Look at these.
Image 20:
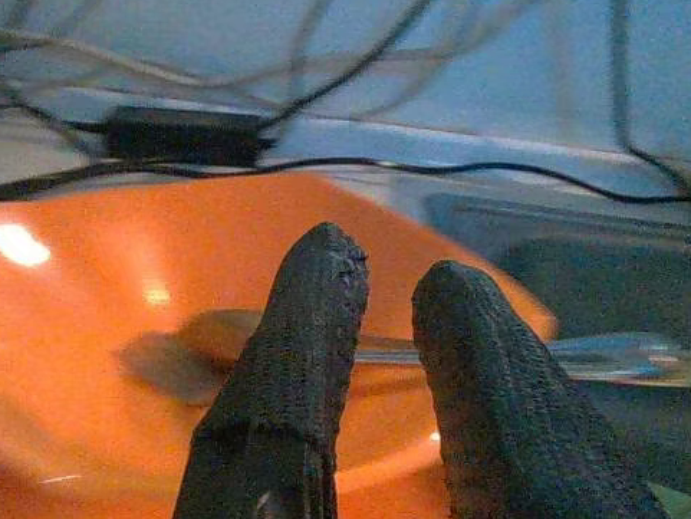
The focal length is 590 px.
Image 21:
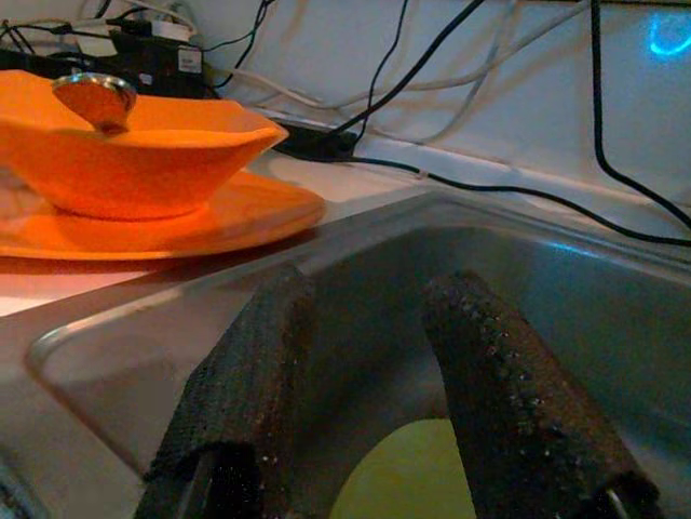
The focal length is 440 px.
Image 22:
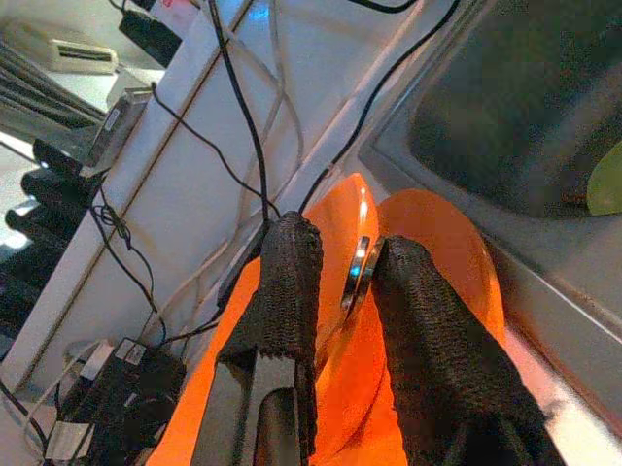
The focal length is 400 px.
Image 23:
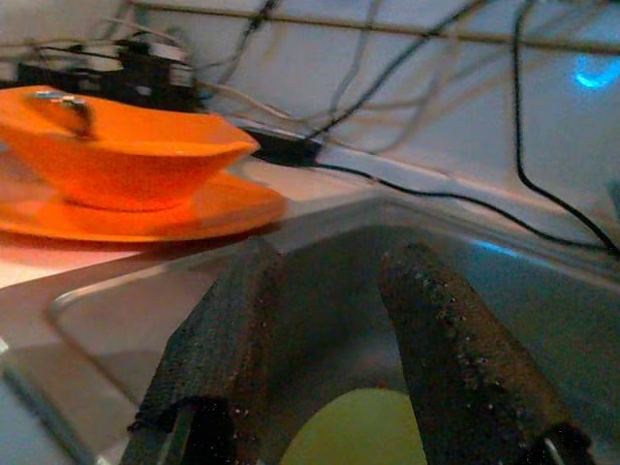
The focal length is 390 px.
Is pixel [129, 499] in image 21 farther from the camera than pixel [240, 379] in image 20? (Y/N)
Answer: Y
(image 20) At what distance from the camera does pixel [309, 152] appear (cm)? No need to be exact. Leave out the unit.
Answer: 52
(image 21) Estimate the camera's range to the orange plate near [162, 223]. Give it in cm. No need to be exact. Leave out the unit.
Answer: 25
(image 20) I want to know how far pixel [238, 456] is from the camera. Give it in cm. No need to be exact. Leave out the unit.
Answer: 6
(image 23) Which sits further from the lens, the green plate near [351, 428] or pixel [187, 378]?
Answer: green plate near [351, 428]
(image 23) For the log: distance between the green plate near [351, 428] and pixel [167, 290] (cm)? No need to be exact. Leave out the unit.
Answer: 22
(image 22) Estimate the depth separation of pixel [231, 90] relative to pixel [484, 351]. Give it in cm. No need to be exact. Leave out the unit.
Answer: 41
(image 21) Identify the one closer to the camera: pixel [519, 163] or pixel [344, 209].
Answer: pixel [344, 209]
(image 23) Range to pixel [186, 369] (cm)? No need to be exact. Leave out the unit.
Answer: 6
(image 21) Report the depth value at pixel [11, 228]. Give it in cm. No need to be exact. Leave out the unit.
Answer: 22
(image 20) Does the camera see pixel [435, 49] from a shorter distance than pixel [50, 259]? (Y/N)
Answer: N
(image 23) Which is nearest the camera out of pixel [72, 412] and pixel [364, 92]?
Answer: pixel [72, 412]
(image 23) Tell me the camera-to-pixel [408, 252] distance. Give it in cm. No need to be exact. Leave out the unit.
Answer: 10
